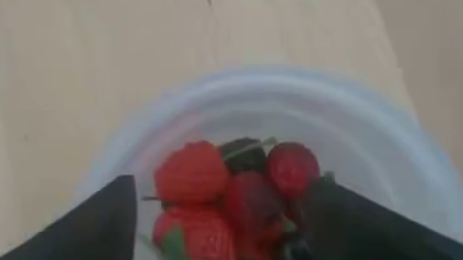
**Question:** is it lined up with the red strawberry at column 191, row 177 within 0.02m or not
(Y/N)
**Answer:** Y

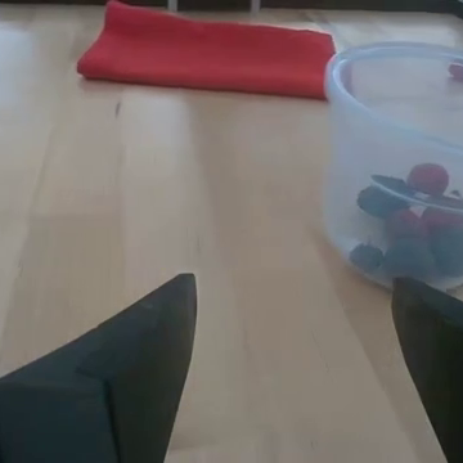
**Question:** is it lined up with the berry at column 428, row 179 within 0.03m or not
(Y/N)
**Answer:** N

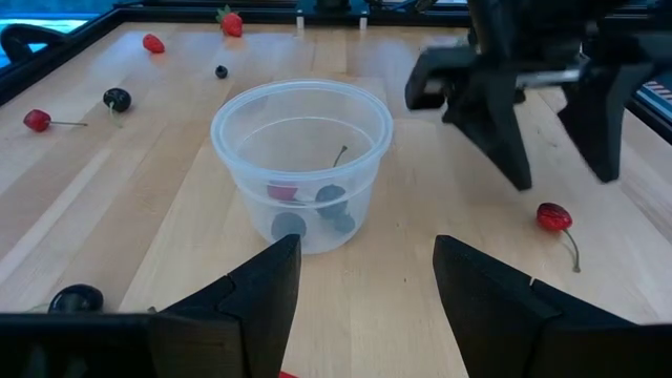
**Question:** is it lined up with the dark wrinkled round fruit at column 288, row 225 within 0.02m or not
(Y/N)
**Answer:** N

